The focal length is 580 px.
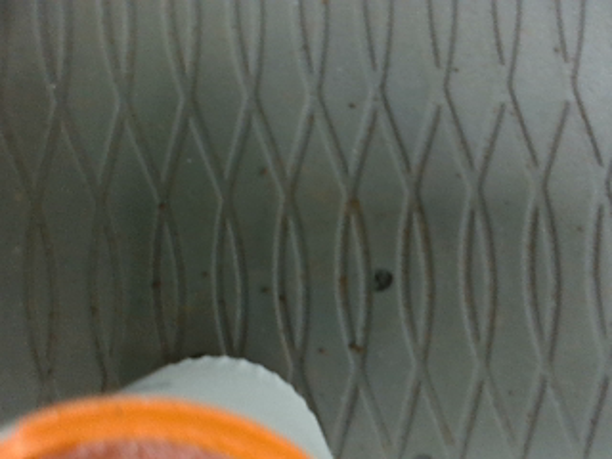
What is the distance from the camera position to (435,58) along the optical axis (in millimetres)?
92

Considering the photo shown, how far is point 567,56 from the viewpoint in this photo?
9.2 centimetres

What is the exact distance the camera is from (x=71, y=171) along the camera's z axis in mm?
92

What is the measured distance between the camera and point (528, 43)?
0.302 feet

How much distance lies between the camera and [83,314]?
93 mm

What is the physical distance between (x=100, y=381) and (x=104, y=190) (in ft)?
0.099

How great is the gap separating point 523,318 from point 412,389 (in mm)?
21

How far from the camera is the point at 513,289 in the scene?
9.3cm

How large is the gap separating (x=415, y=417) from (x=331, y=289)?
0.080ft

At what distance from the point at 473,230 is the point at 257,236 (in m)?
0.034

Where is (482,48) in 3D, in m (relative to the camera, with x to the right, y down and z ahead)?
(0.026, -0.028, 0.092)

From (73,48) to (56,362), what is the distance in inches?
1.93

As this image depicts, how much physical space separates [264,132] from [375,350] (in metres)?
0.039

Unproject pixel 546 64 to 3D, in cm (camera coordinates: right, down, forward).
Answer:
(3.6, -2.6, 9.2)

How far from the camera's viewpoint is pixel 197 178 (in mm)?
92

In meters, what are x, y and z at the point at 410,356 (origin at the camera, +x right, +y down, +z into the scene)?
(0.015, 0.020, 0.093)

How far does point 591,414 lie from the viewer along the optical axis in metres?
0.094

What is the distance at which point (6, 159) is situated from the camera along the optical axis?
92 millimetres
